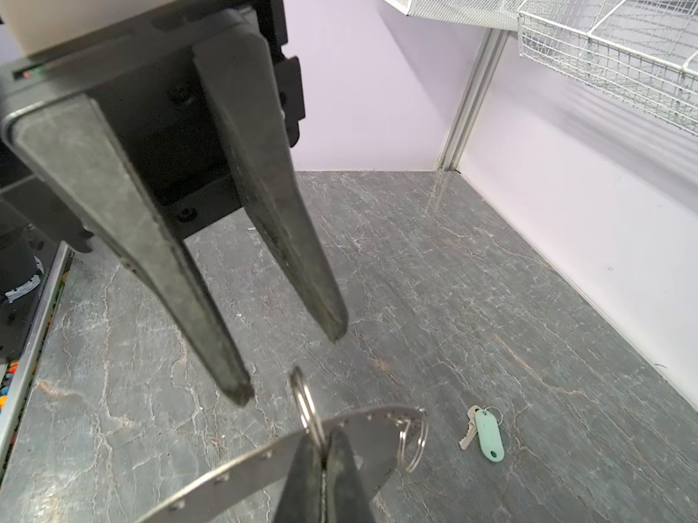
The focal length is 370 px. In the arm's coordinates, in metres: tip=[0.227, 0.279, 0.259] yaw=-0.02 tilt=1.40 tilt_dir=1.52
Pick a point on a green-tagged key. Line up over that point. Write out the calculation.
Green-tagged key: at (490, 442)
Going straight down, the gripper lands at: (320, 458)
Error right in the picture ≈ 0.208 m
Error up in the picture ≈ 0.143 m
Picture right, in the arm's axes = (cos(yaw), sin(yaw)) = (cos(-0.02), sin(-0.02)) = (1.000, -0.020)
Picture up, in the arm's axes = (-sin(yaw), cos(yaw)) = (0.020, 1.000)
Move = error right × picture right + error up × picture up = 0.208 × (1.000, -0.020) + 0.143 × (0.020, 1.000) = (0.211, 0.139) m
Target = tip + move = (0.227, 0.279) + (0.211, 0.139) = (0.438, 0.418) m
Distance to move = √(0.211² + 0.139²) = 0.253 m
Already lined up (within 0.02 m)? 0.253 ≥ 0.02, so no
